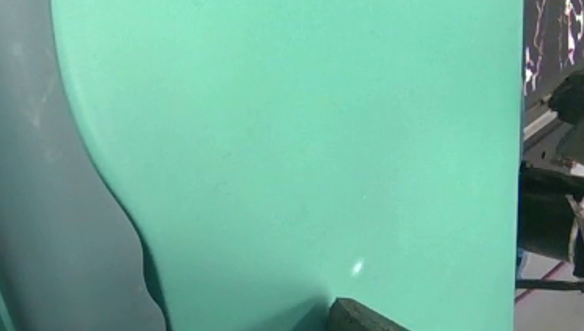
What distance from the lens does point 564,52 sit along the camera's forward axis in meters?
0.595

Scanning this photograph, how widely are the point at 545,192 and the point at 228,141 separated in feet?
1.461

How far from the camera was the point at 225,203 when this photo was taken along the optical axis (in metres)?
0.121

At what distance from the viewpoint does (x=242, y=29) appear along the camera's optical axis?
0.382 feet

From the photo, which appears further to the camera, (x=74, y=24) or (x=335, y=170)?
(x=335, y=170)

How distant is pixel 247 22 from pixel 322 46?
20mm

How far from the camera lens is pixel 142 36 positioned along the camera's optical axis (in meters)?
0.101

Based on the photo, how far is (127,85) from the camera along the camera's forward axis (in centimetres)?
10.1

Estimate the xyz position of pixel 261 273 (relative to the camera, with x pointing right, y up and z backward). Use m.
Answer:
(-0.006, -0.021, -0.131)

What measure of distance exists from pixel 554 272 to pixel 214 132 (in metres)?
0.545

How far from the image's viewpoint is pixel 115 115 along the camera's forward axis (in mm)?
100

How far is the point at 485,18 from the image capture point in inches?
6.85

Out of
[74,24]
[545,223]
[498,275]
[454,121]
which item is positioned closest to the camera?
[74,24]

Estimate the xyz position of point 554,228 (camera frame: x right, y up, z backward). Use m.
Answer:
(0.177, -0.045, -0.514)

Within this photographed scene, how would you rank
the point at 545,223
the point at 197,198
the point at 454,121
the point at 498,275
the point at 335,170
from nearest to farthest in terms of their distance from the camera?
the point at 197,198
the point at 335,170
the point at 454,121
the point at 498,275
the point at 545,223

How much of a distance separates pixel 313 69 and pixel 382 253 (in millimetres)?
50

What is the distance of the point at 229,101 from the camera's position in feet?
0.385

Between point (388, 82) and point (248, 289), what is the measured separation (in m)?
0.053

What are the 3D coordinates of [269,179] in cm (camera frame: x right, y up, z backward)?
(-0.5, -0.3, -12.8)

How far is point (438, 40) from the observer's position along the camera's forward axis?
0.527 ft

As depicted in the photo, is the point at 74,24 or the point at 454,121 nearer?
the point at 74,24

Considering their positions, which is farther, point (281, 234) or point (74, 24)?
point (281, 234)
